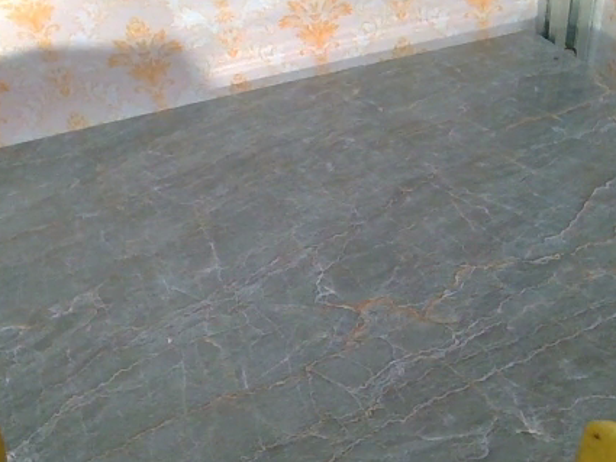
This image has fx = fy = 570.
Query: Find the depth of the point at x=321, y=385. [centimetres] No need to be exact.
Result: 22 cm
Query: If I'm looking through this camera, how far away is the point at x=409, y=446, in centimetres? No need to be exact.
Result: 19 cm
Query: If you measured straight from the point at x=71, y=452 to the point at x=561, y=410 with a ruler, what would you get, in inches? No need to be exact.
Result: 7 in
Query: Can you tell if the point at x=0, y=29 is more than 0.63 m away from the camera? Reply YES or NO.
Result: NO
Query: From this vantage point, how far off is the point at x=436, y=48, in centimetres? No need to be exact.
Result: 46 cm
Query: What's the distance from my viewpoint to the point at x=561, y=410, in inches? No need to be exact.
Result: 8 in
